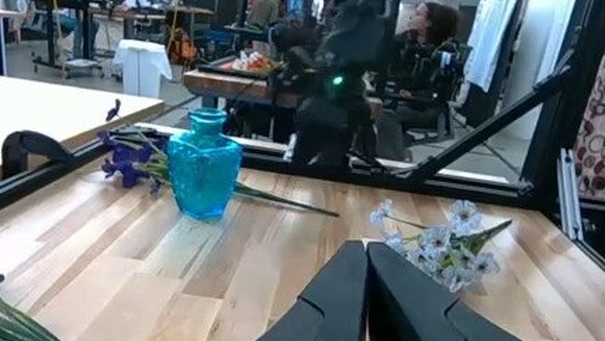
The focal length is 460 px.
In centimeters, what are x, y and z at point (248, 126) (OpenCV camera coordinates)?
(-21.3, -17.5, 184.3)

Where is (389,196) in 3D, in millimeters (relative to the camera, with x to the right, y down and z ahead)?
(139, 42, 722)

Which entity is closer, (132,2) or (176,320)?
(176,320)

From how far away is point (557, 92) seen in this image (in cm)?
70.1

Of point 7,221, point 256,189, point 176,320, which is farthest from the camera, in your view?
point 256,189

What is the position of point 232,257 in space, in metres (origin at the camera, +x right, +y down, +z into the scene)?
(-0.073, 0.092, 0.484)

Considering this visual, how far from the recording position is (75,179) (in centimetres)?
63.0

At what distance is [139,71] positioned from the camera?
14.821ft

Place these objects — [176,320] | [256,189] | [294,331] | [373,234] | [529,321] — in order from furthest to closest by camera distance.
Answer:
[256,189] → [373,234] → [529,321] → [176,320] → [294,331]

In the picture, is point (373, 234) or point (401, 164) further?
point (401, 164)

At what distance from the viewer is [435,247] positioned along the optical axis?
0.445m

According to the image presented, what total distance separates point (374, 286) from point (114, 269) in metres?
0.405

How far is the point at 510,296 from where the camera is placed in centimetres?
46.9

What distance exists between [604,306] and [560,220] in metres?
0.270

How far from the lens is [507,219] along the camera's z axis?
697mm

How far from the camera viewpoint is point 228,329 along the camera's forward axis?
37.3 centimetres

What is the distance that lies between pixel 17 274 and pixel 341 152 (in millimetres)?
472

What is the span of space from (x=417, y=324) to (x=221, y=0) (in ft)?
17.071

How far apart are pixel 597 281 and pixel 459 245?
229mm

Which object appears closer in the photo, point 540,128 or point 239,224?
point 239,224

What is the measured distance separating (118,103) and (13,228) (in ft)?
1.948

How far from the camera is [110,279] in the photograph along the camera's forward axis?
0.420 m

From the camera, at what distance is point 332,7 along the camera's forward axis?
1.950ft
